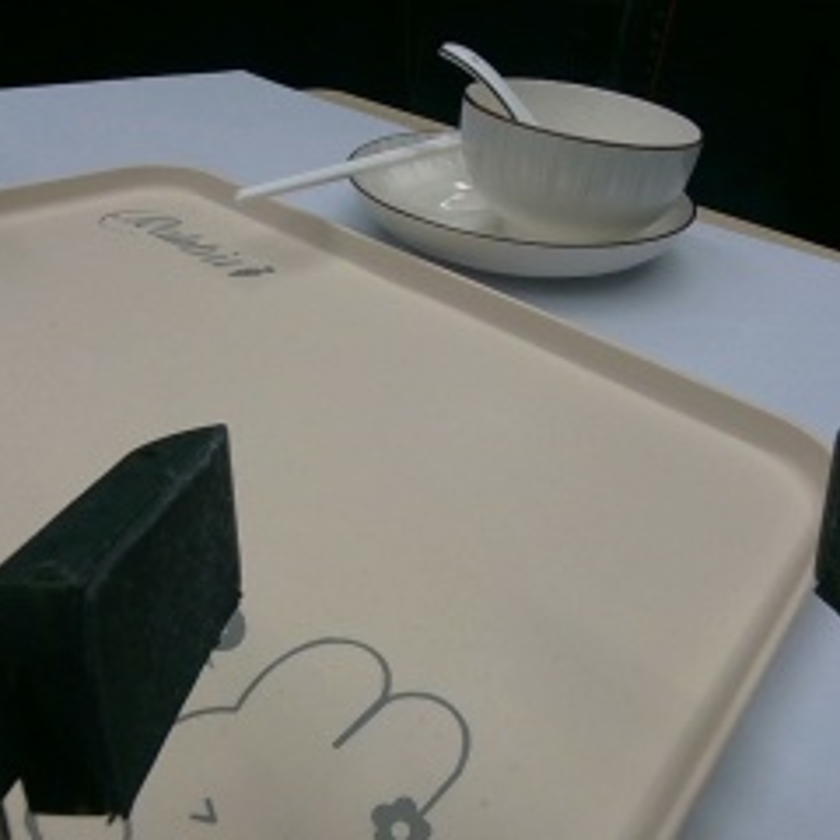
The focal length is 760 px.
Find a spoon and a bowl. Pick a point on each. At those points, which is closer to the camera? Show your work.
Spoon: at (453, 50), depth ≈ 38.0 cm
Bowl: at (582, 176), depth ≈ 32.5 cm
Compare the depths: 32.5 < 38.0
Closer to the camera: bowl
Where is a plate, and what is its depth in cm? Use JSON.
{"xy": [495, 246], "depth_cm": 32.8}
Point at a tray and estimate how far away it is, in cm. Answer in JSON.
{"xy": [530, 512], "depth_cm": 22.6}
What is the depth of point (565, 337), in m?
0.300
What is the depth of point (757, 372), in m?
0.313
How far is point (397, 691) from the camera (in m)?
0.171
